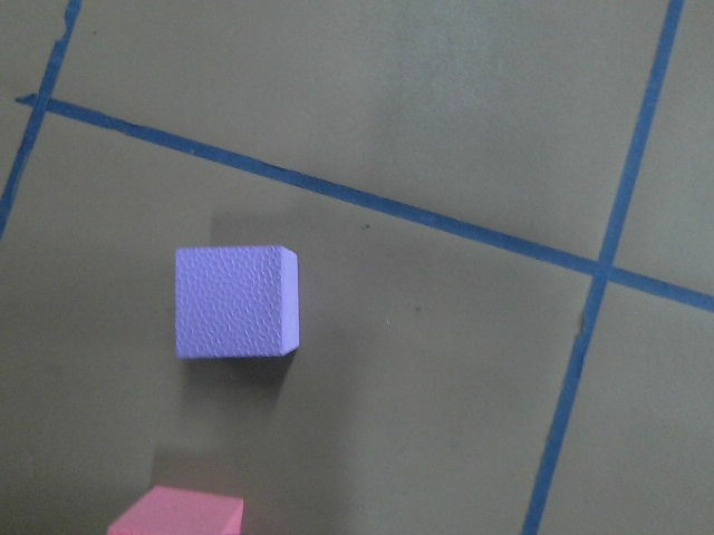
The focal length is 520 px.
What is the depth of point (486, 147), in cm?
34.7
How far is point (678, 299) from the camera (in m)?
0.34
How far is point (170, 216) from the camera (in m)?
0.35
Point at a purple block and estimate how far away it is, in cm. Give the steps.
Position in the image: (237, 292)
Endpoints: (235, 248), (237, 356)
Apparent size = √((237 - 235)² + (356 - 248)²) = 108 px
True size ≈ 6.0 cm
Depth = focal length × true size / apparent size = 520 × 6.0 / 108 = 28.9 cm
